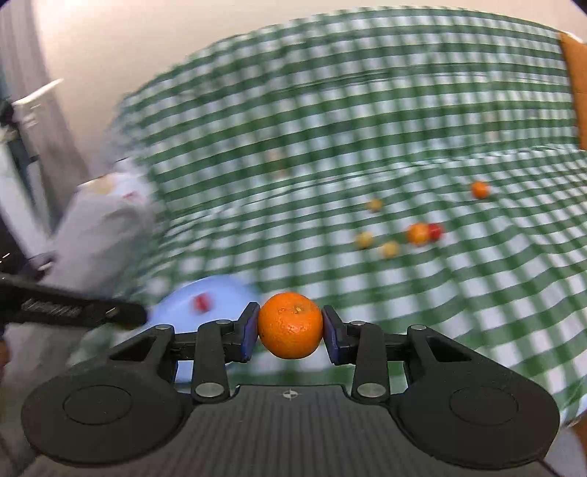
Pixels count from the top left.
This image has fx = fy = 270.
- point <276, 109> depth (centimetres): 61
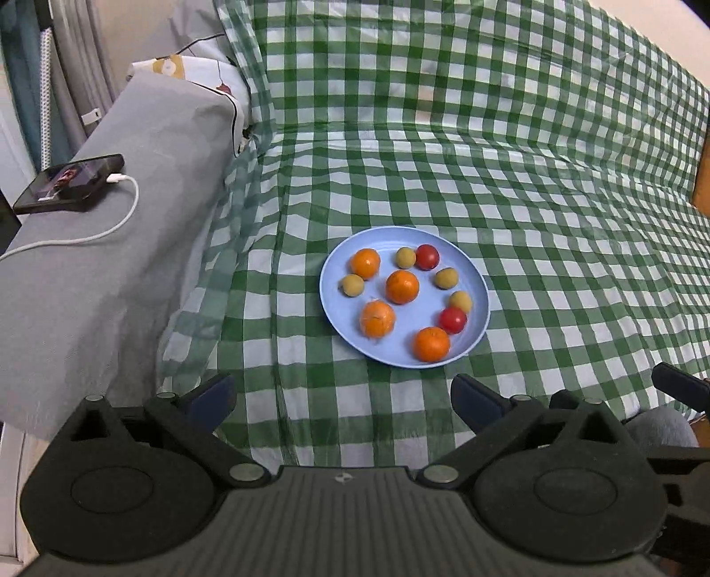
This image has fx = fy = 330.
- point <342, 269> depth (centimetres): 39
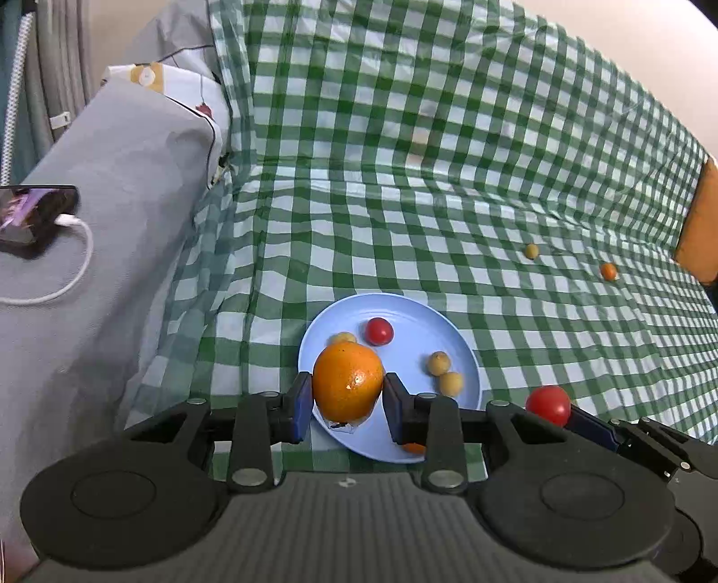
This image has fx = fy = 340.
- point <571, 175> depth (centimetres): 62
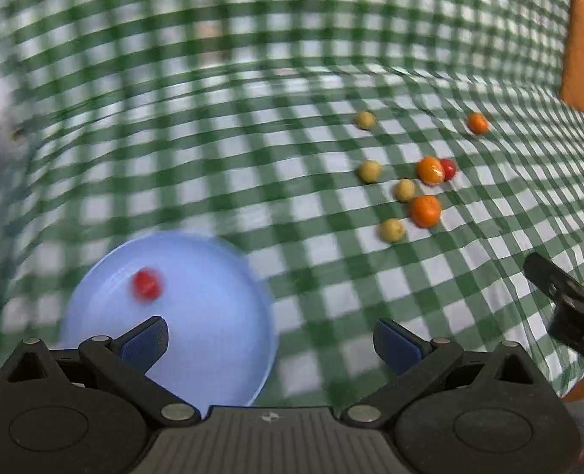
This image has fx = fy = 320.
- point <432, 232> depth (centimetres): 35
